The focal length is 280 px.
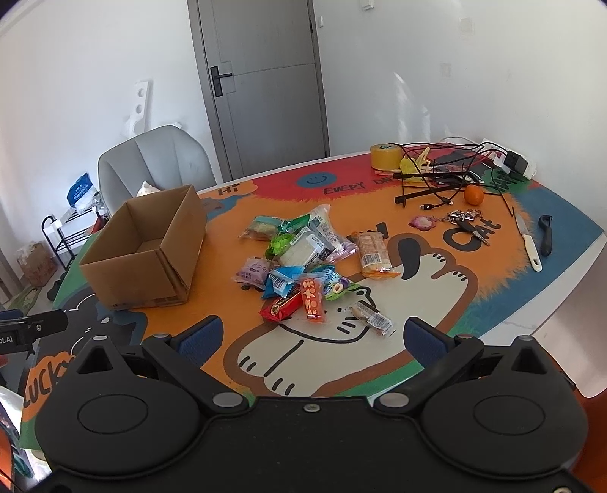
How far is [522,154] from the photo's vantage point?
60.7cm

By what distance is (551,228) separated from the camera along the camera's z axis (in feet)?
1.29

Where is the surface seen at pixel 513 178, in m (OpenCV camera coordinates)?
(0.530, -0.191, 0.592)

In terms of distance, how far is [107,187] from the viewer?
2.657ft

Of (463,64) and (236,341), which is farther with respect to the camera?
(463,64)

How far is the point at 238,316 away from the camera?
1.147ft

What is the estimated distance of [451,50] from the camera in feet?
2.26

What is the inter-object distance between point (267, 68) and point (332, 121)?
2.080 ft

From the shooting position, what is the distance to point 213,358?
300 mm

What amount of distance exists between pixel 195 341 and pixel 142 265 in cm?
27.4

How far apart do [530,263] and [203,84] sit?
2063mm

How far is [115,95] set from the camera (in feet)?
4.69

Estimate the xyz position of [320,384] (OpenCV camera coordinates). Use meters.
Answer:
(0.009, 0.135, 0.264)

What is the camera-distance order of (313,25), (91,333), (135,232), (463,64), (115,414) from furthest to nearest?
(313,25), (463,64), (135,232), (91,333), (115,414)

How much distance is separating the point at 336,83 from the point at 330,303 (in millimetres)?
1755

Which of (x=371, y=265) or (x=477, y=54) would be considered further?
(x=477, y=54)

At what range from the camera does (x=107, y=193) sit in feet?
2.66

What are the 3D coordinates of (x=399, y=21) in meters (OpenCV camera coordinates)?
(0.364, -0.950, 0.843)

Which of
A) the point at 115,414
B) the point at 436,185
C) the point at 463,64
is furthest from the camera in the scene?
the point at 463,64

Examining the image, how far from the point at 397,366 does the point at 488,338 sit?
11.7cm

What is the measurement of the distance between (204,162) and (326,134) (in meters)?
1.35

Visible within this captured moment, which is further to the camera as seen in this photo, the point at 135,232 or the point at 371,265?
the point at 135,232

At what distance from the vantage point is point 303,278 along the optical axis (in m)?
0.34
